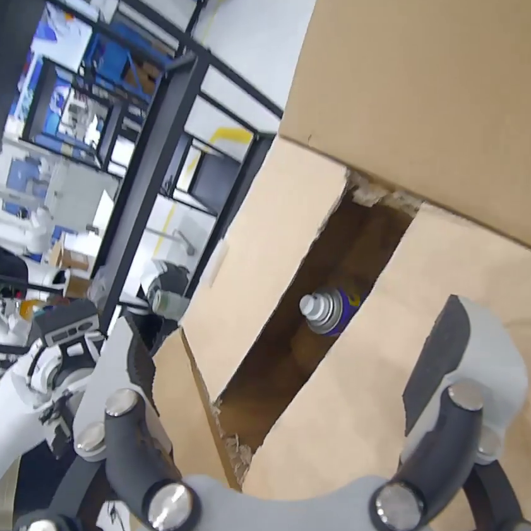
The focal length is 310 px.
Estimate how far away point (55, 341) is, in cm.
34.6
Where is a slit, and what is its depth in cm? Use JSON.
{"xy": [296, 363], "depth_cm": 39.6}
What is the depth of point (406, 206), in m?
0.175
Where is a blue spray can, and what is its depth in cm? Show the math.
Position in the image: (328, 308)
Opposite edges: (312, 330), (340, 287)
Apparent size = √((340 - 312)² + (330 - 287)²) = 51 px
Actual size ≈ 4.5 cm
Depth = focal length · actual size / apparent size = 310 · 4.5 / 51 = 27.4 cm
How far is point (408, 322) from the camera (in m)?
0.142
